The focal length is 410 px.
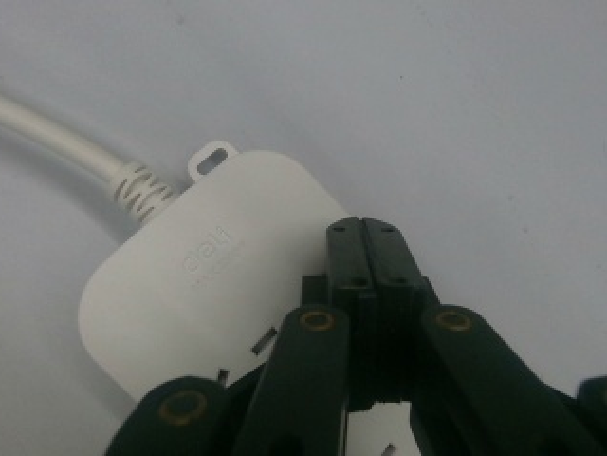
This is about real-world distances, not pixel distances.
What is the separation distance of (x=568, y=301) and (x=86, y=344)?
17.9 centimetres

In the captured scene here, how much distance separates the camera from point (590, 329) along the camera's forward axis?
0.17 m

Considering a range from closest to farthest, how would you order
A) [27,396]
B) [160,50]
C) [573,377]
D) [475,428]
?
[475,428], [27,396], [160,50], [573,377]

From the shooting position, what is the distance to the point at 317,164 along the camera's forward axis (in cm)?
15.2

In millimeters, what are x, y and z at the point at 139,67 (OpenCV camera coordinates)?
(-56, -55, 142)

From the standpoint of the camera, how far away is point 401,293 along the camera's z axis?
75mm

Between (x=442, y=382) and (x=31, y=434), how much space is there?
115 mm

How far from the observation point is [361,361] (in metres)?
0.08

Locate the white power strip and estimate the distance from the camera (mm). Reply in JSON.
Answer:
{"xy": [203, 285], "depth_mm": 104}

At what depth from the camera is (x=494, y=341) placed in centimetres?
6.5

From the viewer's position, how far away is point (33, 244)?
123mm

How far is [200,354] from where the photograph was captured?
0.10m

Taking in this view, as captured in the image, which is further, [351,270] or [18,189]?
[18,189]

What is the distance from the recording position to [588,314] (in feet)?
0.57

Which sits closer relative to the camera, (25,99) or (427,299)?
(427,299)

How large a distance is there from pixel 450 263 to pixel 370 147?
5.5cm

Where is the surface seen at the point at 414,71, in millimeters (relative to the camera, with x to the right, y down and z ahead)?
(47, -66, 172)

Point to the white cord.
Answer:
[16,118]

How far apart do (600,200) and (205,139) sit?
178mm
